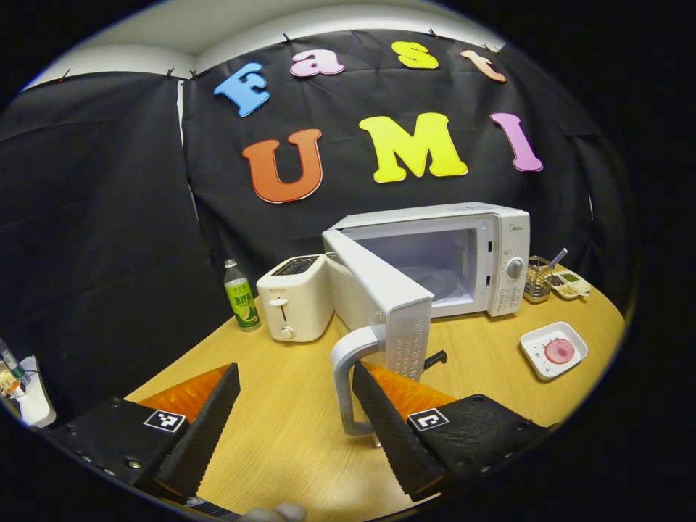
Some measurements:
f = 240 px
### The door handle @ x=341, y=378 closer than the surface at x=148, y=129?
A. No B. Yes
B.

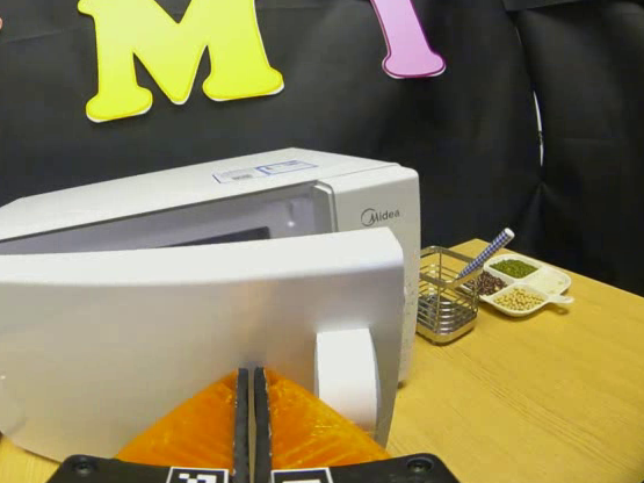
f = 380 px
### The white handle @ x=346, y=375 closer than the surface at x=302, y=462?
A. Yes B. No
B.

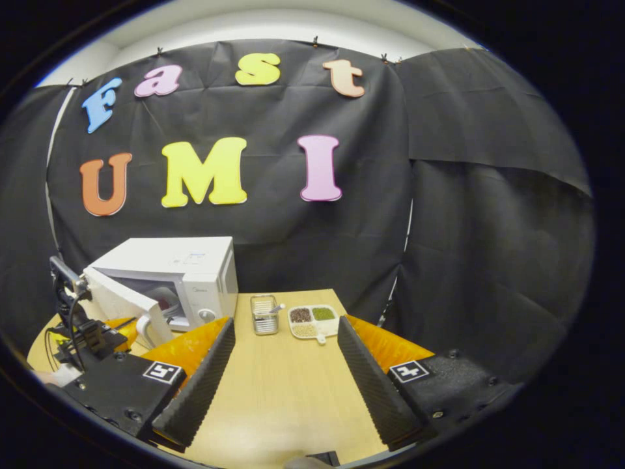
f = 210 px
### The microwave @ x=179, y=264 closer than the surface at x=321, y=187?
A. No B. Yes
B.

